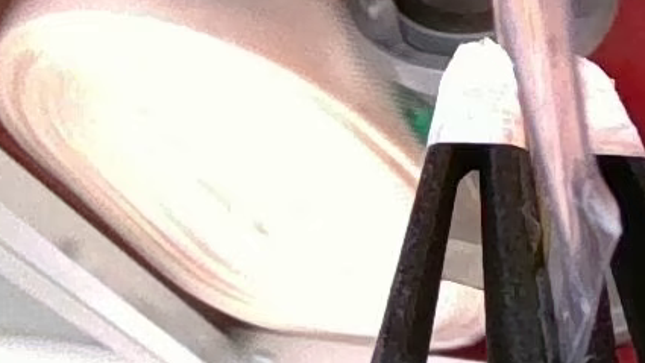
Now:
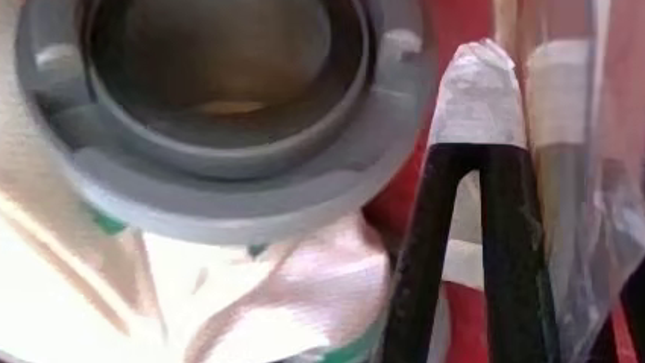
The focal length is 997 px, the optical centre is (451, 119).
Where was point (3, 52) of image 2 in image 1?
[341, 32]
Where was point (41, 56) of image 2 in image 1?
[372, 9]
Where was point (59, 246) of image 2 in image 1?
[403, 159]
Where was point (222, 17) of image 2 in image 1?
out of view
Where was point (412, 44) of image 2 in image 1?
out of view
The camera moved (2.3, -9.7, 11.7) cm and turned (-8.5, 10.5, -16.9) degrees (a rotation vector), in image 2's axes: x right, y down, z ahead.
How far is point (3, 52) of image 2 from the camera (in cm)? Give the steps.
Match in image 1: (341, 32)
Lens distortion: small
Corrected for the turn = (341, 32) rotated by (8.5, -10.5, 16.9) degrees = (202, -183)
Disparity in y = -183 - 52 = -235 px
Pixels from centre = -183 - 119 = -302 px
Depth = (focal length * move down - pixels from centre * move ahead) / disparity = (997 * (-9.7) - (-302) * 11.7) / (-235) = (-9670.9 - (-3533.4)) / (-235) = -6137.5 / (-235) = 26.1 cm
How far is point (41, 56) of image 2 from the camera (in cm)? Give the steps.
Match in image 1: (372, 9)
Lens distortion: small
Corrected for the turn = (372, 9) rotated by (8.5, -10.5, 16.9) degrees = (241, -196)
Disparity in y = -196 - 56 = -252 px
Pixels from centre = -196 - 119 = -315 px
Depth = (focal length * move down - pixels from centre * move ahead) / disparity = (997 * (-9.7) - (-315) * 11.7) / (-252) = (-9670.9 - (-3685.5)) / (-252) = -5985.4 / (-252) = 23.8 cm
